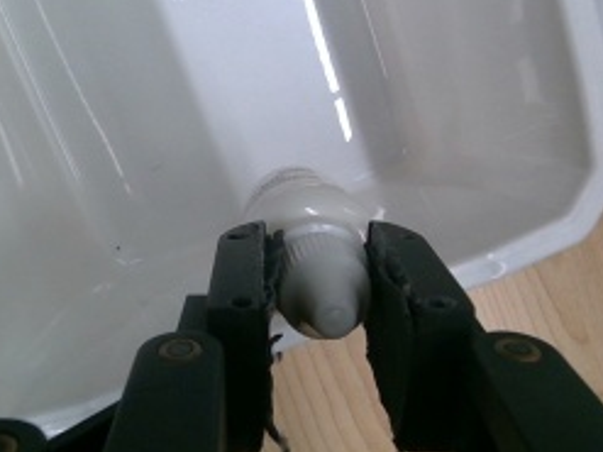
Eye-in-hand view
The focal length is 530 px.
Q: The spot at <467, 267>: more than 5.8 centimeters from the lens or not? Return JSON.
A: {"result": true}
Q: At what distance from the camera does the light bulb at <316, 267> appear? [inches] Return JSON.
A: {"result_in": 3.8}
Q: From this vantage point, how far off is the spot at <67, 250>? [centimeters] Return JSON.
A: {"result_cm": 22.5}
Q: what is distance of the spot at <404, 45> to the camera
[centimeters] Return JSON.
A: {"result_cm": 23.3}
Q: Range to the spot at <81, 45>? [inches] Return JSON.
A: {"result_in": 9.0}
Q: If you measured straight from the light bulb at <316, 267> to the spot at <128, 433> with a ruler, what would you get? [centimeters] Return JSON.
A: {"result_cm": 4.9}
